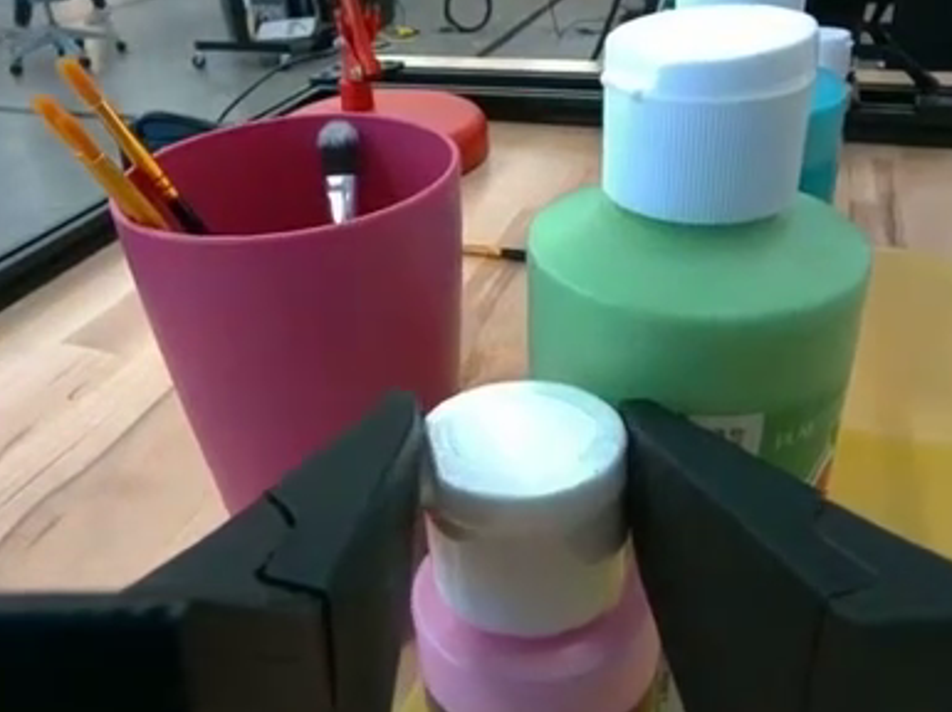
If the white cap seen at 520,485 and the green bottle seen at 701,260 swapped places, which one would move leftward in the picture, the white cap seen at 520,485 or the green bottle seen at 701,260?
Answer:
The green bottle
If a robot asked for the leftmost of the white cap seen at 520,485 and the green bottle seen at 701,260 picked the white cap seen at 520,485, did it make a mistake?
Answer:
No
